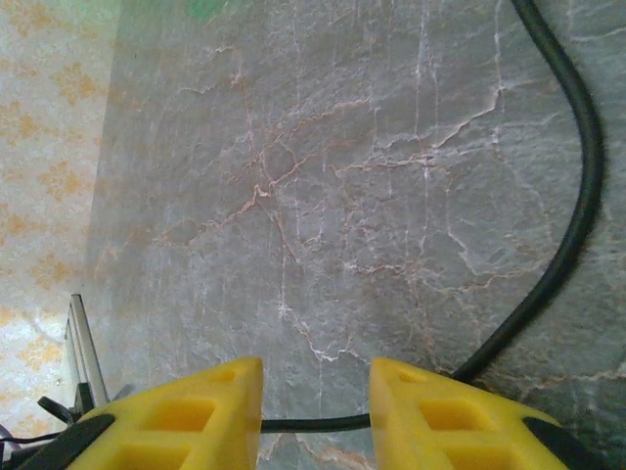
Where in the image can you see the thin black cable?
[589, 176]

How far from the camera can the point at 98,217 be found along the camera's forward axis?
47.2 centimetres

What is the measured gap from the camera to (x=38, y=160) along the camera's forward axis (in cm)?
53.7

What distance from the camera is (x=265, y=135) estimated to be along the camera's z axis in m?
0.17

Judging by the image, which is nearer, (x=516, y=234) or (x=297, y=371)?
(x=516, y=234)

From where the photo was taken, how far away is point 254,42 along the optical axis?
0.589 ft

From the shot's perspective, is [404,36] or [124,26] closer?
[404,36]

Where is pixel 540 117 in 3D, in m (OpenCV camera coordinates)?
(0.046, -0.023, 0.077)

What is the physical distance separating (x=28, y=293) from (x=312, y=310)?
63.0 centimetres

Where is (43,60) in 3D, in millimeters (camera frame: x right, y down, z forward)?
(-368, -231, 510)

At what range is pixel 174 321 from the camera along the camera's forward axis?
23.3 cm

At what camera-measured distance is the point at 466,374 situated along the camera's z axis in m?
0.09

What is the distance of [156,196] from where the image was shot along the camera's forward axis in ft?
0.94

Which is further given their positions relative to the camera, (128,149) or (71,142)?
(71,142)

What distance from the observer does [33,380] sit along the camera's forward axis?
61.6 centimetres

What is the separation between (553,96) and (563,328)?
0.05m

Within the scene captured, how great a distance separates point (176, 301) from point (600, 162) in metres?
0.22

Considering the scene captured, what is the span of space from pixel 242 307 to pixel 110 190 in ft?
1.11
